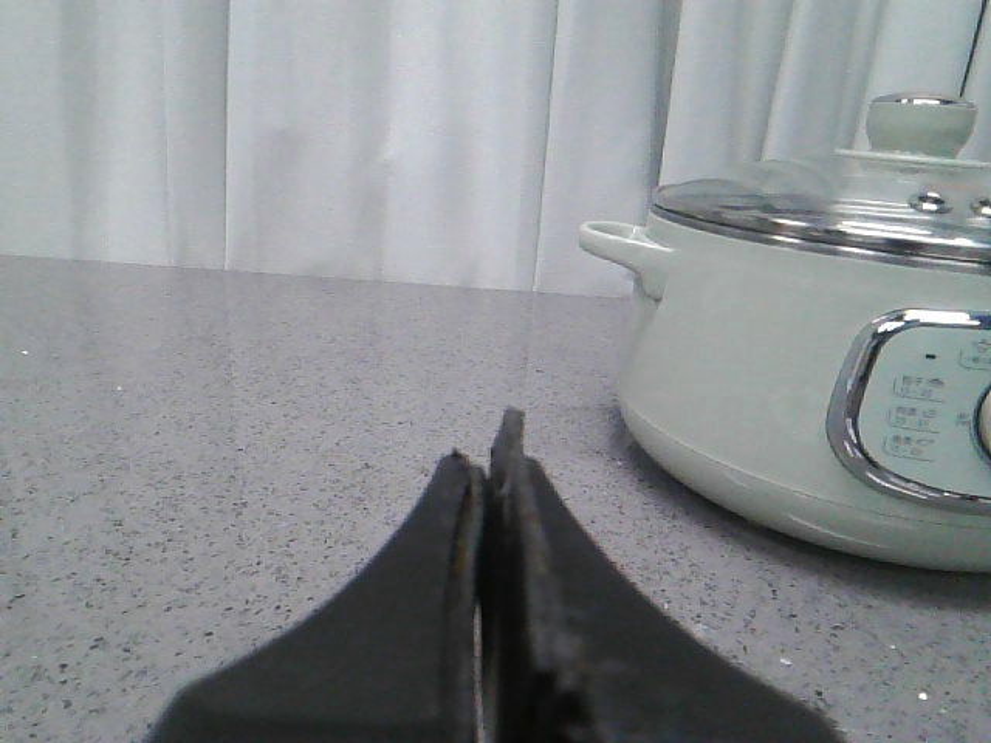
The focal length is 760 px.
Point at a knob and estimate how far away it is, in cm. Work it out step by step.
Location: (906, 123)
Endpoints: (917, 153), (923, 94)
Span in the image = √((923 - 917)² + (153 - 94)²) = 59 px
True span ≈ 2.6 cm
Depth = focal length · true span / span in the image = 760 · 2.6 / 59 = 33.5 cm
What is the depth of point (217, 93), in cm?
70.9
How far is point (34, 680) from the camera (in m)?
0.228
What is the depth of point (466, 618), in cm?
8.1
